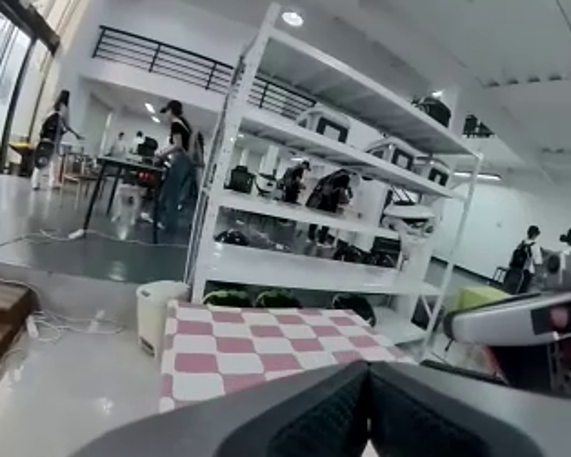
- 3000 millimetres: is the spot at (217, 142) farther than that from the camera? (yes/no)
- no
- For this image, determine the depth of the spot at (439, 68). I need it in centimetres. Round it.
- 219 centimetres
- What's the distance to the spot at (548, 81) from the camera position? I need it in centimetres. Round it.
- 173 centimetres
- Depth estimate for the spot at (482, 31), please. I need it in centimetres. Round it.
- 165 centimetres
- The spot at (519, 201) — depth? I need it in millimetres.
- 4146 millimetres
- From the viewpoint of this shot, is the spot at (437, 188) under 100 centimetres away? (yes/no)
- no
